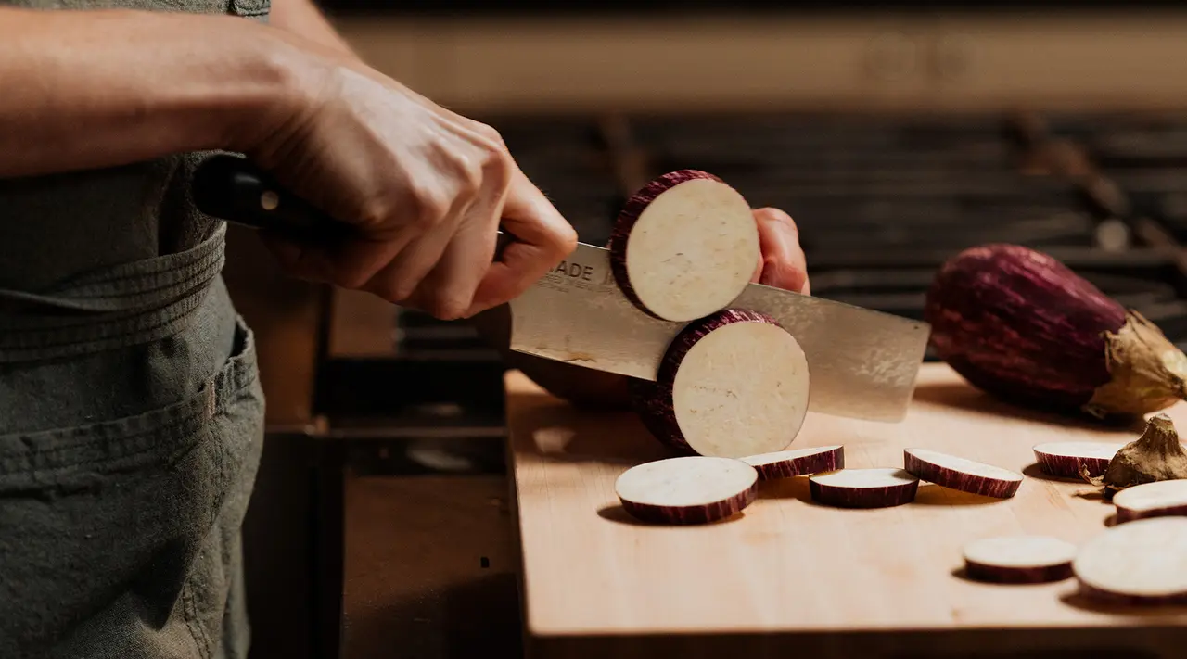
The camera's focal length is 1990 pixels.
Query: I'd like the real length of the chef knife, please. I need it in inches. Round it. Use a full sentence.
Result: The true length of the chef knife, not its pixel size, is 14in.
Query: In this image, is the chef knife narrower than 1in?
Result: No
Query: teleop here, will the cut eggplant half seen at [729, 387] fit between the pads at 4.8in open?
Result: Yes
Query: How far off is the cut eggplant half seen at [729, 387] from whoever took this picture, in inches? Round it. Use a full sentence.
Result: The camera is separated from the cut eggplant half seen at [729, 387] by 36in.
